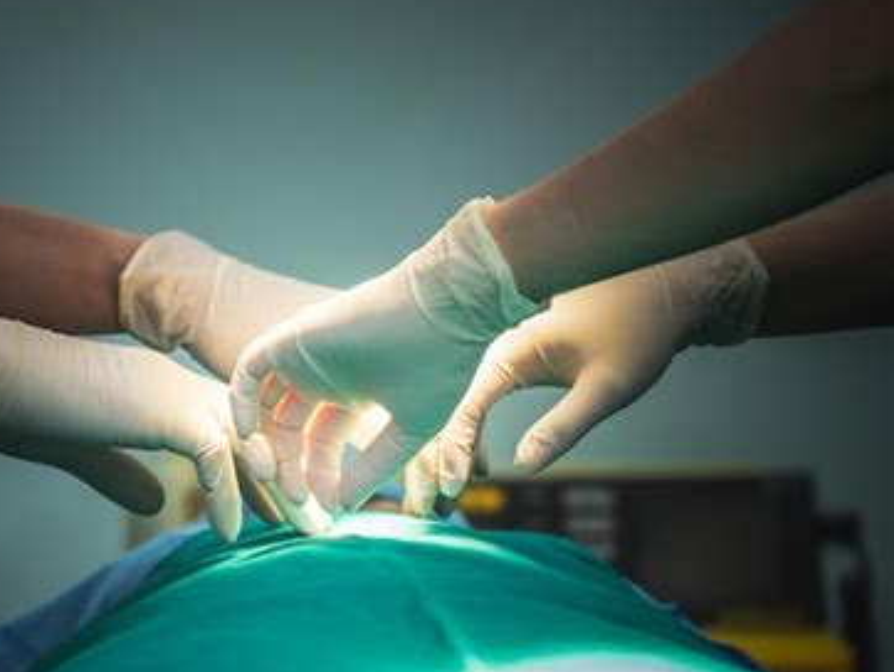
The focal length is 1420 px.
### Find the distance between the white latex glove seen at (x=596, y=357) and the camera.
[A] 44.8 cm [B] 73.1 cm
[B]

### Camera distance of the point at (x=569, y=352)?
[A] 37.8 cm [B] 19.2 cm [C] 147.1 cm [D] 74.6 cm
[D]

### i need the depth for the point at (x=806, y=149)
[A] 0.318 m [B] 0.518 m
[B]

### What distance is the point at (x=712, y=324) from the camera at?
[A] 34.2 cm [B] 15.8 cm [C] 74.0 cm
[C]

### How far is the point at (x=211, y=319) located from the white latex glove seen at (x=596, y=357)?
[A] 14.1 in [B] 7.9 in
[B]

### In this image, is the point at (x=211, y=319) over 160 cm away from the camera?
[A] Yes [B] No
[B]

